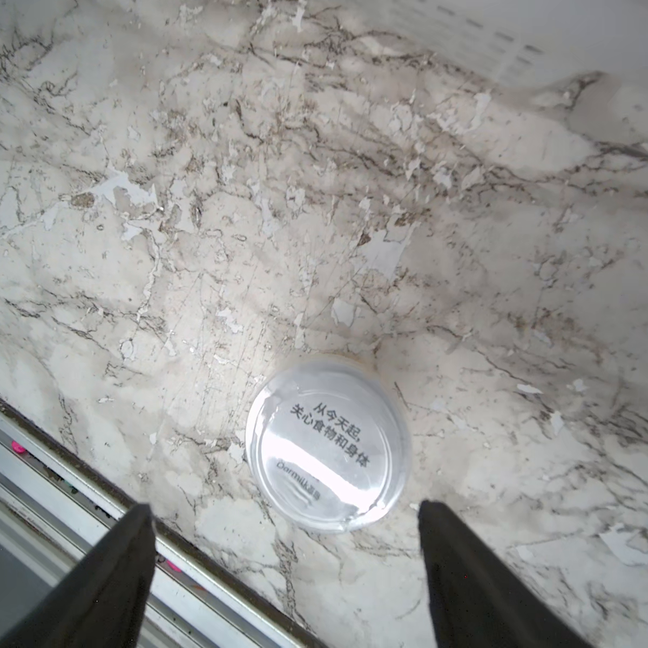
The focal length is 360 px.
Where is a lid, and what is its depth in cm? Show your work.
Location: (328, 435)
Endpoints: (294, 366), (361, 526)
Apparent size = sqrt((361 - 294)^2 + (526 - 366)^2) = 173 px
Physical size: about 7.1 cm
Distance = focal length * physical size / apparent size = 360 * 7.1 / 173 = 14.8 cm
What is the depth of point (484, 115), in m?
0.18
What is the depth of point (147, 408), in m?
0.24
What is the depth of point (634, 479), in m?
0.18
